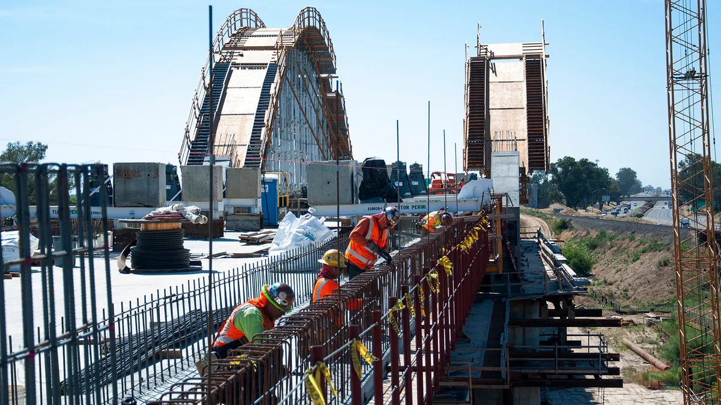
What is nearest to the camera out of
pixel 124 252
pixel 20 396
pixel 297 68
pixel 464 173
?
pixel 20 396

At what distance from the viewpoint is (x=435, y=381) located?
10.0 meters

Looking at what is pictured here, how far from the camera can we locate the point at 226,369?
19.2 feet

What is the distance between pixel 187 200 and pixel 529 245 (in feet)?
56.7

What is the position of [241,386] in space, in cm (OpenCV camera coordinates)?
(-89, 138, 565)

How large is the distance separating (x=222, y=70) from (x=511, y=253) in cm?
2742

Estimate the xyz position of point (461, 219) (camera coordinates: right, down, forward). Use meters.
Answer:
(2.25, 0.39, 16.80)

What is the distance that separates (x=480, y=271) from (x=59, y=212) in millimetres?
15925

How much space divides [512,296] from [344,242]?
19.0 ft

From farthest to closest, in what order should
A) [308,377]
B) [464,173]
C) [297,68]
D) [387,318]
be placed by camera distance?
[297,68], [464,173], [387,318], [308,377]

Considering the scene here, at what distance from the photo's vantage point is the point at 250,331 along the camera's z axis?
7469 mm

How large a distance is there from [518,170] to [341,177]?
10.1m

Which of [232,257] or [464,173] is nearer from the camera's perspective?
[232,257]

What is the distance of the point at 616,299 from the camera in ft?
156

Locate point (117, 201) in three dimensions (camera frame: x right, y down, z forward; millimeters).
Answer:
(-8307, -21, 25812)

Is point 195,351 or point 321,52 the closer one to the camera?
point 195,351

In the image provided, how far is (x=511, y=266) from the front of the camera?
86.8 ft

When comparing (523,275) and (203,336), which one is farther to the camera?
(523,275)

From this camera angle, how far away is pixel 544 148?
131ft

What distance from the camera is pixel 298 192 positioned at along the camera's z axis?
138 ft

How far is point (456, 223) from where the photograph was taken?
16125mm

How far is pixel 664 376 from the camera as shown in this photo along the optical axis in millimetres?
31891

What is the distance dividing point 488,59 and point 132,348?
130 ft
